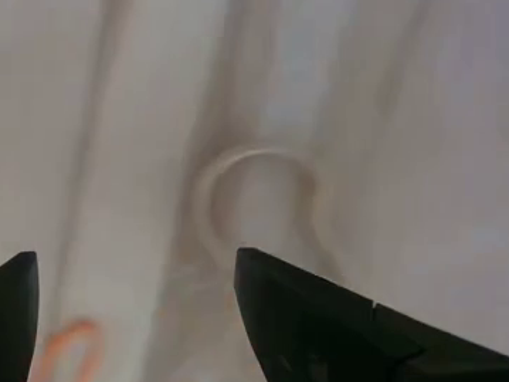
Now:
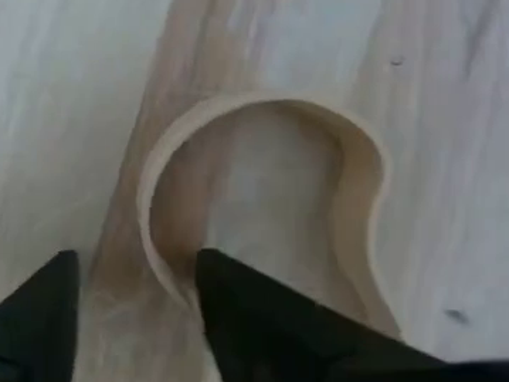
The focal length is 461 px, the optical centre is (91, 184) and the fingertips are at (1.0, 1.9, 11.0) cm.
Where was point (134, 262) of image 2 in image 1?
[195, 241]
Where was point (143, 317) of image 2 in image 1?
[202, 272]
